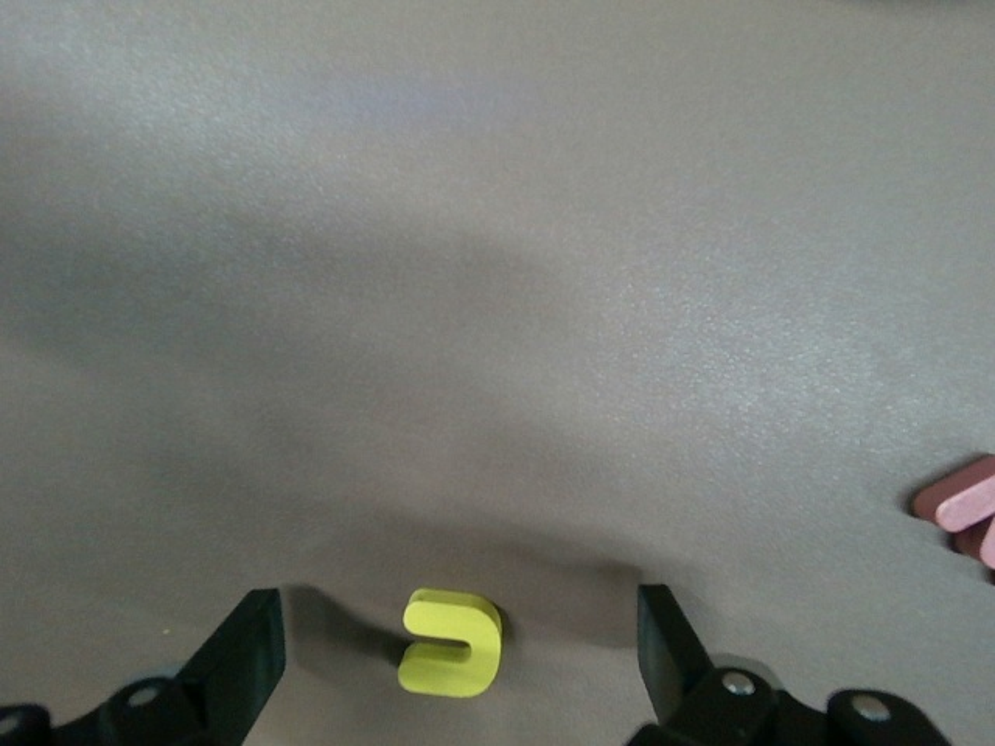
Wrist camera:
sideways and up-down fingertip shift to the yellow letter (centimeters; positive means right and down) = [-0.5, +0.9]
